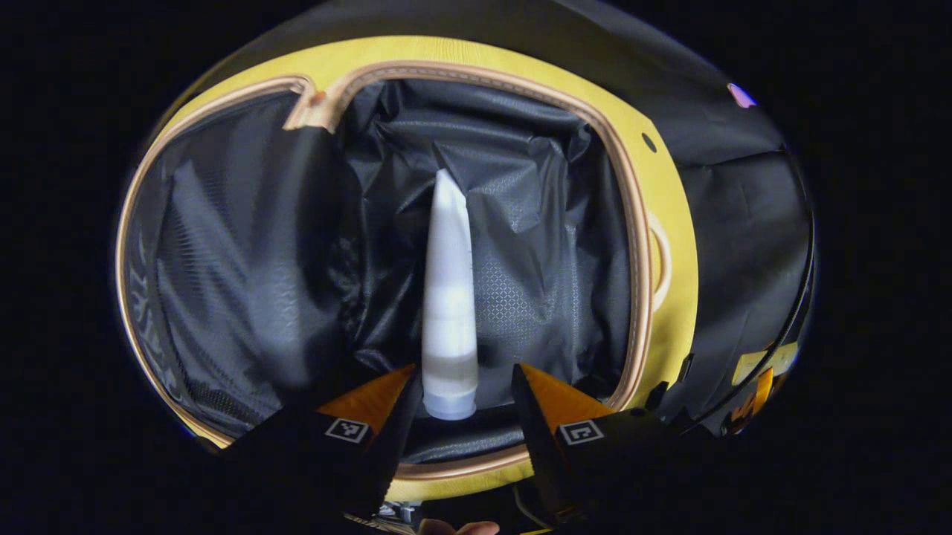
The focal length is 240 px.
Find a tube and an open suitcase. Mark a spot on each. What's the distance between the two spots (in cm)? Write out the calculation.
Tube: at (448, 298), depth ~ 13.0 cm
Open suitcase: at (646, 246), depth ~ 14.6 cm
Offset in the image plane ~ 15.2 cm
Depth offset = 14.6 - 13.0 = 1.6 cm
Straight-line distance = sqrt(offset in the image plane**2 + depth offset**2) = sqrt(15.2**2 + 1.6**2) = 15.3 cm
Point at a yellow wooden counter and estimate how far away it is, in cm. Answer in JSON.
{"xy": [672, 222], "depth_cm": 31.8}
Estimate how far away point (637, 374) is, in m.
0.145
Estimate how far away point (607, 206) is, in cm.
17.2
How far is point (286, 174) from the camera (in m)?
0.072
